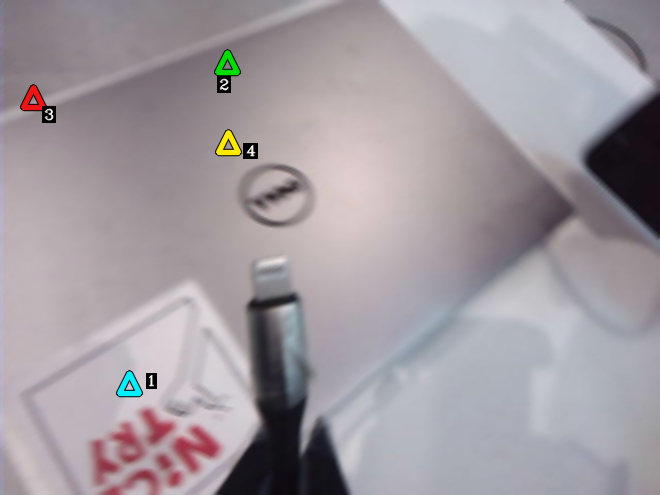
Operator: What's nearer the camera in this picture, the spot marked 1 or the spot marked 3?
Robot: The spot marked 1.
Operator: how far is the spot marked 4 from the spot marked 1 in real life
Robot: 14.0 cm.
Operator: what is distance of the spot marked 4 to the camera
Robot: 27.4 cm.
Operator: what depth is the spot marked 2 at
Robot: 29.7 cm.
